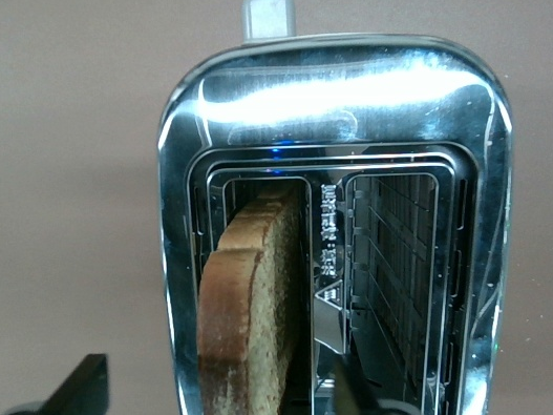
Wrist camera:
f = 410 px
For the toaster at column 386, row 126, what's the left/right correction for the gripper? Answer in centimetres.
6.6 to the right
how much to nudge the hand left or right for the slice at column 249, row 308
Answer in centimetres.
1.1 to the right
